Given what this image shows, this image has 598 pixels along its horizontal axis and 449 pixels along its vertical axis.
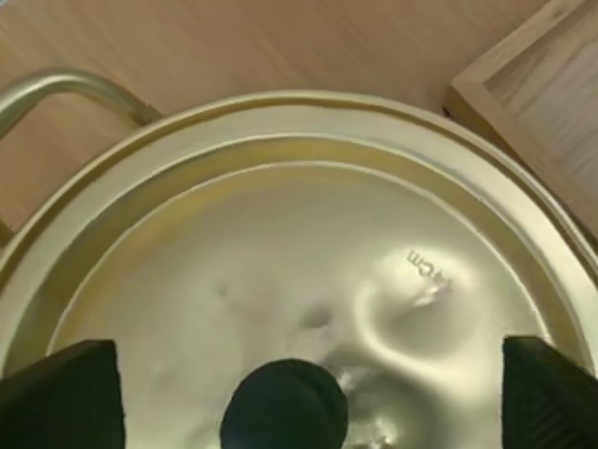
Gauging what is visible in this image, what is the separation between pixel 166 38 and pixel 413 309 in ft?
0.525

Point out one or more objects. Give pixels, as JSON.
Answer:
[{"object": "loop handle", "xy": [12, 125]}]

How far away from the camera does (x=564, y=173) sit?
232 mm

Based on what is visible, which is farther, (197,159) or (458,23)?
(458,23)

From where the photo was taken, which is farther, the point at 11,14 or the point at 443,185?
the point at 11,14

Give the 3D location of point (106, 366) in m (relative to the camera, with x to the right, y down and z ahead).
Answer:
(-0.032, 0.024, 0.118)

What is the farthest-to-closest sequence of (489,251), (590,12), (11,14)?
(11,14)
(590,12)
(489,251)

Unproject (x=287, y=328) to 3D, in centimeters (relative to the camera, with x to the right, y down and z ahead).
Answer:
(-0.2, 2.6, 16.9)

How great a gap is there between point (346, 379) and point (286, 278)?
29 millimetres

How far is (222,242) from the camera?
0.587 feet

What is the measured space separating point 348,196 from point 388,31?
108 millimetres

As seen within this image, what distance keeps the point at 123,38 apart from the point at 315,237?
5.60 inches

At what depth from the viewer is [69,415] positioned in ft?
0.347

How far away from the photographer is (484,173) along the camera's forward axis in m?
0.171

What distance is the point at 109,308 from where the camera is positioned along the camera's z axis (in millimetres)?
180

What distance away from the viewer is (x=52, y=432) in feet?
0.330

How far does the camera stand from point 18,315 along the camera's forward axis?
0.581ft

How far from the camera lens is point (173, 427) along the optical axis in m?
0.167
